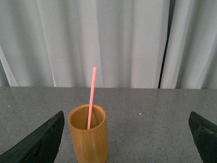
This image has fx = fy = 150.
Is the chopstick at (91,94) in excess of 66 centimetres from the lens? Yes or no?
No

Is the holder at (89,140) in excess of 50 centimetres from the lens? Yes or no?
No

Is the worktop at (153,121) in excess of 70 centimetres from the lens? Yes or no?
No

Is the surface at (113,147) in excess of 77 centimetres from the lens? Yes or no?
No

